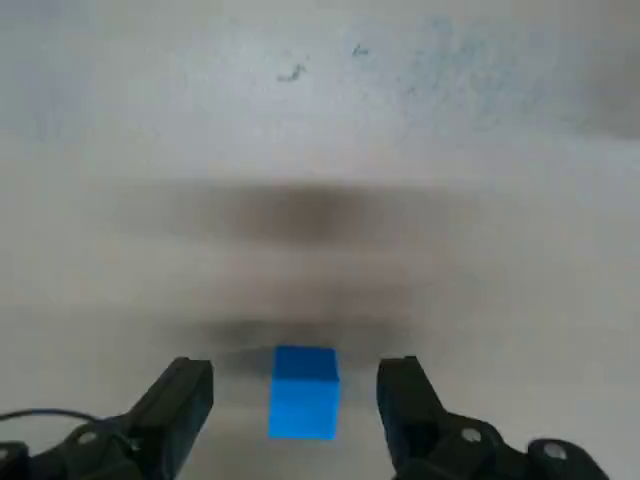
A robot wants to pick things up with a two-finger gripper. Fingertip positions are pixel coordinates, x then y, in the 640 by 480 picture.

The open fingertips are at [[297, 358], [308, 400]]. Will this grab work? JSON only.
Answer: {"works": false, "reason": "too_narrow"}

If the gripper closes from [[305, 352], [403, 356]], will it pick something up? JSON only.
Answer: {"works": false, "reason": "finger_hits_object"}

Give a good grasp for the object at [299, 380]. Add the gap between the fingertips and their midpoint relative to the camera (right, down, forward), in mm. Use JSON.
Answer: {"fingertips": [[254, 377], [352, 381]], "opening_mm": 57, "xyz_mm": [-11, 78, 222]}

